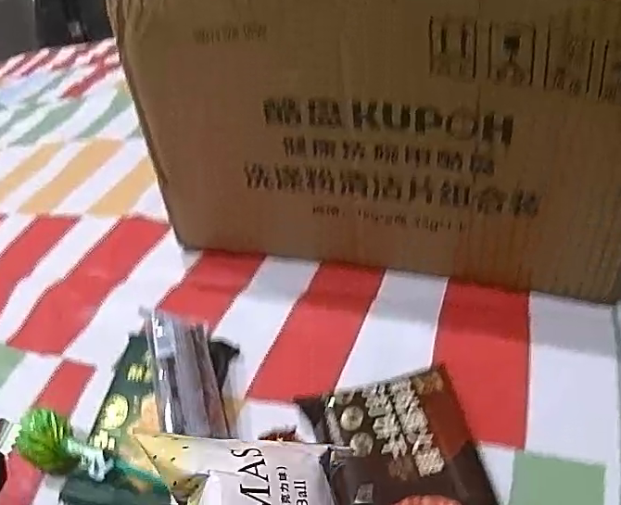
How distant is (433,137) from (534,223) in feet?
0.192

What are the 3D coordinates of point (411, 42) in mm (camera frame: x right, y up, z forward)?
(38, 79, 202)

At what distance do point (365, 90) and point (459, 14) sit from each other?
50mm

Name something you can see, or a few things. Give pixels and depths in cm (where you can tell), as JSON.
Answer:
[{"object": "dark biscuit pack", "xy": [405, 461], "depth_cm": 18.3}, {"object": "open cardboard box", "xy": [405, 108], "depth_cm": 22.1}, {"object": "clear-wrapped bar", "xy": [183, 377]}]

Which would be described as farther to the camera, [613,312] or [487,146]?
[613,312]

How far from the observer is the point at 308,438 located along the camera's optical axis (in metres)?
0.211

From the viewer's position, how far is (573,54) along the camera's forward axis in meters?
0.183

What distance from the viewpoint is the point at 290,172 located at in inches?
10.17

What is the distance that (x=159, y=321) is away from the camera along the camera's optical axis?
0.225 meters

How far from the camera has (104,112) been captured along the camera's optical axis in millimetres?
518

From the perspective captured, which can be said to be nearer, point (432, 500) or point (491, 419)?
point (432, 500)

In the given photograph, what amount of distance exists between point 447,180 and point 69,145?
0.361 metres

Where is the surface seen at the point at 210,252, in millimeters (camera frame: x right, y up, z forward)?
(-54, 1, 312)

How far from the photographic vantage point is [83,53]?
29.13 inches

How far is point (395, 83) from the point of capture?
0.706ft

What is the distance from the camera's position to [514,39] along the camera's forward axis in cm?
18.8

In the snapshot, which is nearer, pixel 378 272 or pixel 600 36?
pixel 600 36

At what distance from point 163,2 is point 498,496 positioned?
0.742 ft
